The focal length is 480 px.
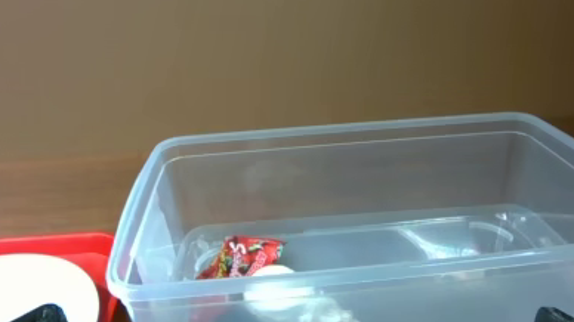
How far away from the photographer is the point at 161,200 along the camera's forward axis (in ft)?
1.16

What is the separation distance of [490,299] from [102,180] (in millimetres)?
437

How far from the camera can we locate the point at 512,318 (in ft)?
0.86

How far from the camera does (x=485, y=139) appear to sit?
39.8 centimetres

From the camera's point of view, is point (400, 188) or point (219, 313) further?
point (400, 188)

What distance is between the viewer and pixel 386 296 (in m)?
0.24

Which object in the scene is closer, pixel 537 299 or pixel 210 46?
pixel 537 299

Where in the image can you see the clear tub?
[423, 259]

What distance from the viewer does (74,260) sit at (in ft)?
1.37

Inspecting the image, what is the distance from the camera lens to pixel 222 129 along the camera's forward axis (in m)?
0.62

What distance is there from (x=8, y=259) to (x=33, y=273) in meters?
0.03

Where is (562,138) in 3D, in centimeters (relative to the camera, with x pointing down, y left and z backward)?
(-1.7, -21.0, -35.8)

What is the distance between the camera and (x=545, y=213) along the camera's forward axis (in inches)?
15.06

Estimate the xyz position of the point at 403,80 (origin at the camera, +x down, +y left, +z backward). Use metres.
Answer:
(-0.103, -0.149, -0.609)

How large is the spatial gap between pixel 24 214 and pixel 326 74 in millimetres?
370

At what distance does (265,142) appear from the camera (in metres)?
0.38

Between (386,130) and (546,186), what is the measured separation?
135 millimetres

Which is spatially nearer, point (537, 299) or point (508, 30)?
point (537, 299)
